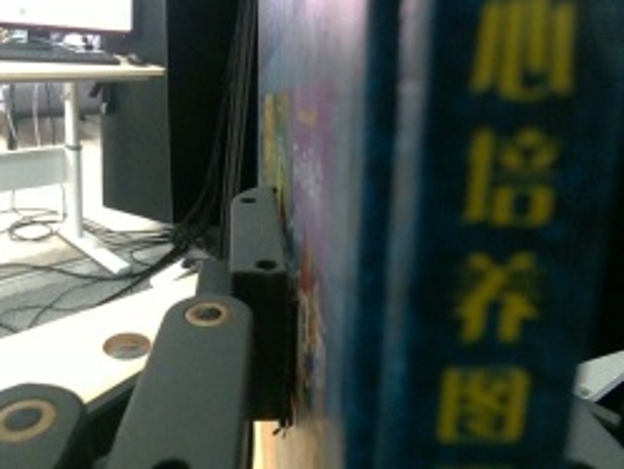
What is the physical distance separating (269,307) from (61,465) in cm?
4.5

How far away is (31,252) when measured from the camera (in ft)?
6.56

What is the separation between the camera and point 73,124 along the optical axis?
6.236ft

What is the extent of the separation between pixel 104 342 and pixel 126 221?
1.86m

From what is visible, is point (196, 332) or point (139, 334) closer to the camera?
point (196, 332)

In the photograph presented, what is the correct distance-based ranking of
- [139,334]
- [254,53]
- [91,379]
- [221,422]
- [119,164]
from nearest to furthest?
[221,422] < [91,379] < [139,334] < [254,53] < [119,164]

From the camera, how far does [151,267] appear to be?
1.98m

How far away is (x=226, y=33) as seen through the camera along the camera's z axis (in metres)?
1.64

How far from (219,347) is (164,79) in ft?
5.73

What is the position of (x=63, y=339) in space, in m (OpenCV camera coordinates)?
(-0.258, 0.110, 0.544)

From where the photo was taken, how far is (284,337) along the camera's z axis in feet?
0.31

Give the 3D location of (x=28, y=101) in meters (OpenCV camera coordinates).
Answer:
(-1.402, -0.658, 2.585)

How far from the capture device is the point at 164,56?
1.67 meters

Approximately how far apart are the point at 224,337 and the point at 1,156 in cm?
204.6

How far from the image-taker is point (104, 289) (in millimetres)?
1821

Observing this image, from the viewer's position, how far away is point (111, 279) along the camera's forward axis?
6.187 feet

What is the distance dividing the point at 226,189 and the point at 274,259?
1634 mm

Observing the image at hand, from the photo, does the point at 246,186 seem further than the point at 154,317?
Yes

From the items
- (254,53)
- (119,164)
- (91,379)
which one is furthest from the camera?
(119,164)

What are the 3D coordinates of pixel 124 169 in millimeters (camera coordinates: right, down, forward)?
(-720, -249, 2030)

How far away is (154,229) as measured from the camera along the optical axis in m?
2.27

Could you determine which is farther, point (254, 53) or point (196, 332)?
point (254, 53)

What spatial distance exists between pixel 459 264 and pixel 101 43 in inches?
79.72
